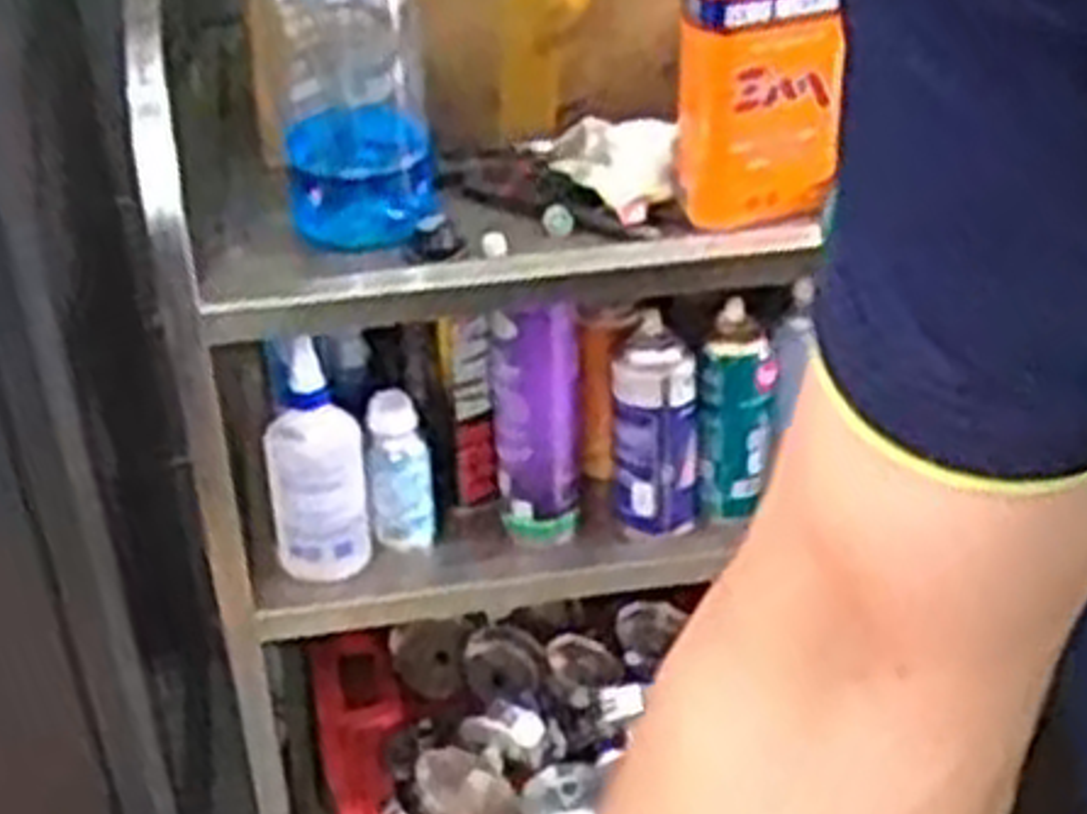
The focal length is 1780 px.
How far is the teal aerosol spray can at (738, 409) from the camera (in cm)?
139.5
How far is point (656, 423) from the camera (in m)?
1.36
